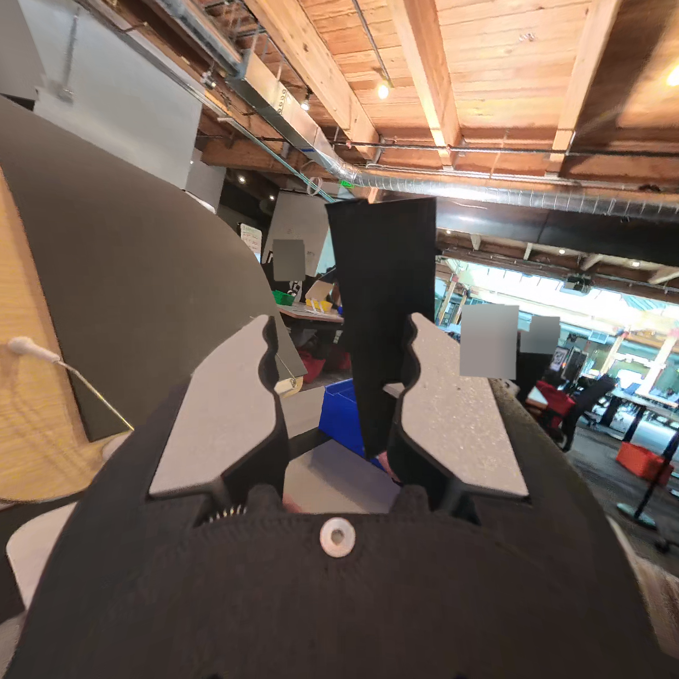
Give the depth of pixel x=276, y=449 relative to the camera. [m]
0.071 m.
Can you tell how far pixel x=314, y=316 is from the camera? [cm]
267.7 cm.
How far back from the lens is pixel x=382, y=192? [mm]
4909 mm.
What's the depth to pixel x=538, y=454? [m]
0.067 m.
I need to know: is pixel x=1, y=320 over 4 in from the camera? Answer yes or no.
Yes.
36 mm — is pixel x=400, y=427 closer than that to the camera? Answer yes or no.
No.
